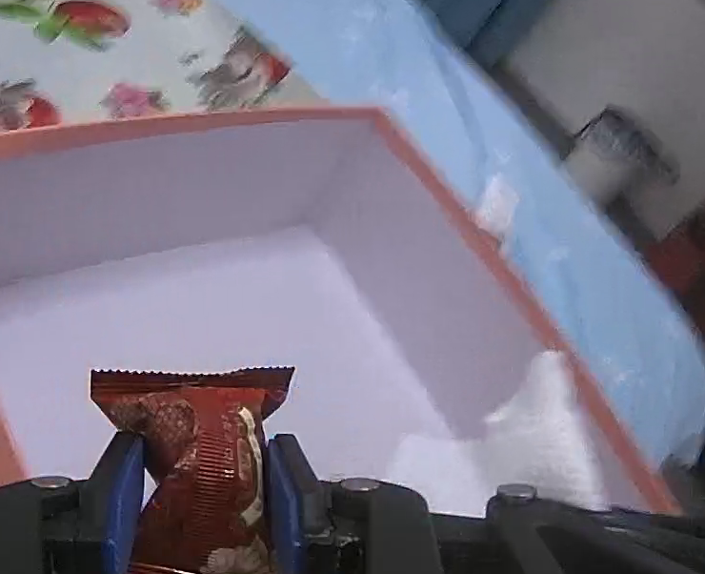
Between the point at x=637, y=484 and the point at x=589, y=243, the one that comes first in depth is the point at x=637, y=484.
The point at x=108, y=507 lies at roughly 100 millimetres from the camera.
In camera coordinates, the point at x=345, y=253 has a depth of 513 millimetres.
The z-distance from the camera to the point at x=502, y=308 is 429 millimetres.
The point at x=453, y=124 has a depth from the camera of 775 millimetres.
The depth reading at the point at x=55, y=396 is 349 millimetres.
